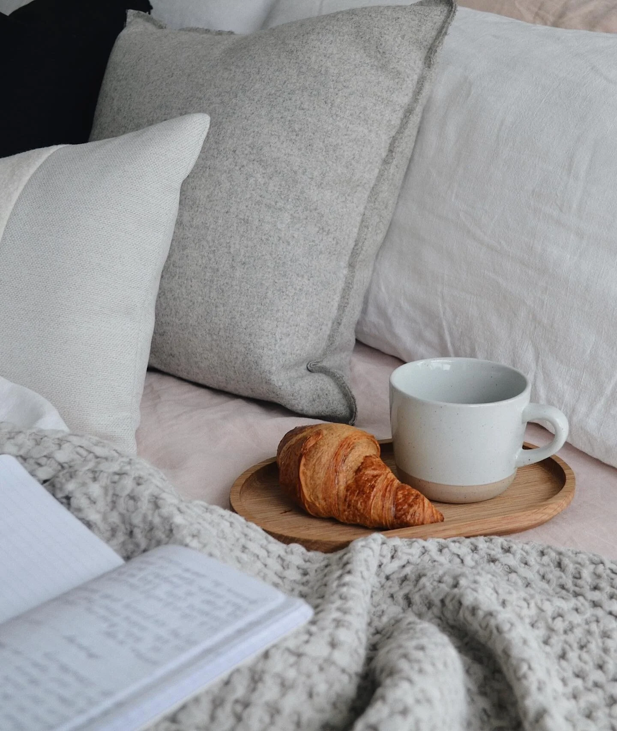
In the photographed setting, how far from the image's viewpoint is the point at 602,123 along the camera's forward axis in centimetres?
78

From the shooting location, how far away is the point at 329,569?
0.53 meters

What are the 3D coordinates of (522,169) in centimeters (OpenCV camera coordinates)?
(23, -21, 83)

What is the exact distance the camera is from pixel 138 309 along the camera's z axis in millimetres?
802

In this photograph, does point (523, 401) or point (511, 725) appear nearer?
point (511, 725)

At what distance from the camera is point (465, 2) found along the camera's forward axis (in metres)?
1.11

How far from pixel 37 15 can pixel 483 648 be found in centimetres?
110

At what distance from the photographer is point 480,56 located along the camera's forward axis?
91cm

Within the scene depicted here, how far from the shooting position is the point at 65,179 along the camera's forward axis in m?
0.80

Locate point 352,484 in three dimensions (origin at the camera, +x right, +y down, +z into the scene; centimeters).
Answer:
(4, 10, 65)

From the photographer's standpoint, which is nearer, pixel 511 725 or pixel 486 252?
pixel 511 725

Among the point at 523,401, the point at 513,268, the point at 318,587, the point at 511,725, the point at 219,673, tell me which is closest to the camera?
the point at 219,673

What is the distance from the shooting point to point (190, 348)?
2.97ft

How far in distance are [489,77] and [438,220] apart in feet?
0.56

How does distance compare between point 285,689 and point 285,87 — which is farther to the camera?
point 285,87

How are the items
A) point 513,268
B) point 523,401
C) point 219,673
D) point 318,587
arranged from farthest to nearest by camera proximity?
point 513,268, point 523,401, point 318,587, point 219,673

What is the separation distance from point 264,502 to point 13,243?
1.19 ft

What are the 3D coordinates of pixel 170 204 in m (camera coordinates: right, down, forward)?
(-0.15, -0.17, 0.82)

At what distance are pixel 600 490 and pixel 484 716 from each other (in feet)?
1.18

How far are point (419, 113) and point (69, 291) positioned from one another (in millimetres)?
469

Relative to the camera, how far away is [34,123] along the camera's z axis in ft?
3.56

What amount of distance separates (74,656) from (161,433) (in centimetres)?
52

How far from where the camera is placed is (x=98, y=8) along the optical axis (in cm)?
117
